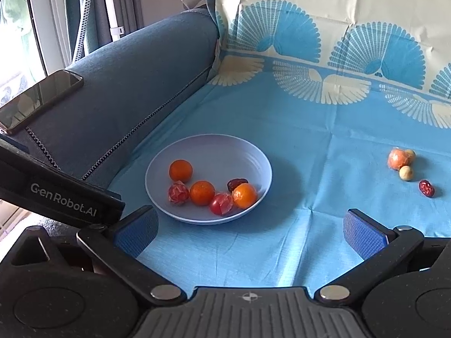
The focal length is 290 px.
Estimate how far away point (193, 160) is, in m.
0.483
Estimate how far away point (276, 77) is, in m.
0.750
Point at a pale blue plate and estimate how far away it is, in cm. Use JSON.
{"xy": [218, 159], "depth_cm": 48.5}
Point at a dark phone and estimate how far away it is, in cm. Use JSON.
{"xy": [42, 95], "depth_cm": 35.4}
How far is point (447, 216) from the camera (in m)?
0.376
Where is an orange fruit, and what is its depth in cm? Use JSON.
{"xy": [201, 190], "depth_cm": 40.2}
